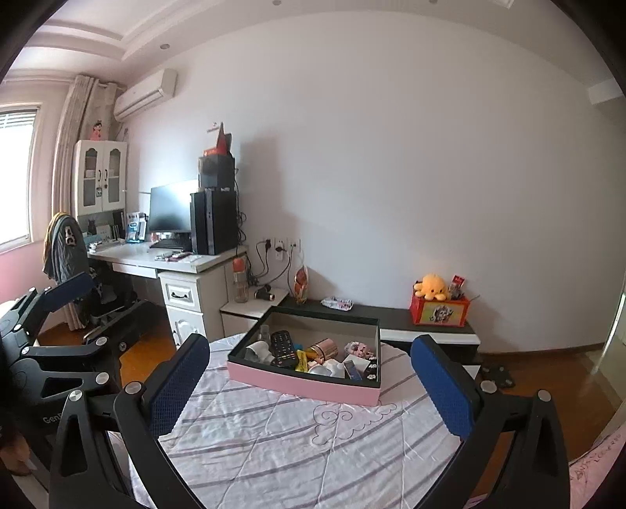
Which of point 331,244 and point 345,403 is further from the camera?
point 331,244

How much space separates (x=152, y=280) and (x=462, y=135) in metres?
2.773

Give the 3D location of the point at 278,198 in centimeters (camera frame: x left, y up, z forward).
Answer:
(18.6, 43.9, 147.7)

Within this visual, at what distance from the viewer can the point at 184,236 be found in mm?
1616

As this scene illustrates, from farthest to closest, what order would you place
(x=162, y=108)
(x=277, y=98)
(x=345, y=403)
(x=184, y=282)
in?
1. (x=162, y=108)
2. (x=277, y=98)
3. (x=184, y=282)
4. (x=345, y=403)

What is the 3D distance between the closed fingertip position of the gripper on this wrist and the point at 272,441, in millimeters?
280

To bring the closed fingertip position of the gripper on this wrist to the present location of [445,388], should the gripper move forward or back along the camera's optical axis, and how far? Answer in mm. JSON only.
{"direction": "back", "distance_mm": 51}

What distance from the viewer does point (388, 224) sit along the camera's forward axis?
4.448 feet

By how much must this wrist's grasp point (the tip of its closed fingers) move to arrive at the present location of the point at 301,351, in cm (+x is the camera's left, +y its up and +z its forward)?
(1.6, -13.6, 35.2)

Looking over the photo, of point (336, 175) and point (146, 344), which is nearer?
point (336, 175)

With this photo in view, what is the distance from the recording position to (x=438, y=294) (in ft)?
3.837

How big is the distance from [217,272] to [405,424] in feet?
3.934

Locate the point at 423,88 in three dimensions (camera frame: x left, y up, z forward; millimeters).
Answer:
(-722, 1128, 1074)

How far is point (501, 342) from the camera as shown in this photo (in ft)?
4.324

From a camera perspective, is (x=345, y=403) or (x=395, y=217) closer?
(x=345, y=403)

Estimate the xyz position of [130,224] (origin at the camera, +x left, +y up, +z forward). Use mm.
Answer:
(1692, 416, 1816)

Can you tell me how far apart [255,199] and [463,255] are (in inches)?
54.31

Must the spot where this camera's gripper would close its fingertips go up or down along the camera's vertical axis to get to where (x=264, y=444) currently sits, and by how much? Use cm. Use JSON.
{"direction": "down", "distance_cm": 22.5}

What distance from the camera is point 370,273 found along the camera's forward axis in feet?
4.760

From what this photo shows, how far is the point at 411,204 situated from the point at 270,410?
1306mm

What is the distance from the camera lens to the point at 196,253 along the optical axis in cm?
131.7

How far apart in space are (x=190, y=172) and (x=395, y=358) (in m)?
1.821

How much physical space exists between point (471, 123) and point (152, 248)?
94.04 inches

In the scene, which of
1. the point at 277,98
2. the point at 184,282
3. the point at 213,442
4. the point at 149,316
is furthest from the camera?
the point at 277,98

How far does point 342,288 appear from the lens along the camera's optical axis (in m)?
1.518

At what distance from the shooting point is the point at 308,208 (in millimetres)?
1448

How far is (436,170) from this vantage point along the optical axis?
1.201 meters
